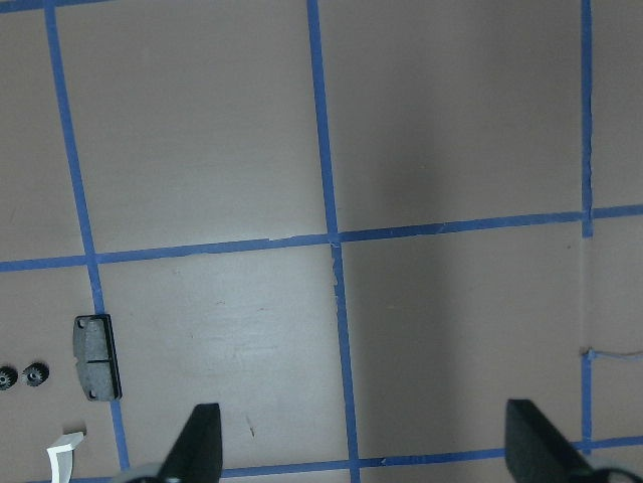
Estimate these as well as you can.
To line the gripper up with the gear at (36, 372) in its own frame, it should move 0.30 m left and 0.11 m down.
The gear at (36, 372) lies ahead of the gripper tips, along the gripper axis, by 0.29 m.
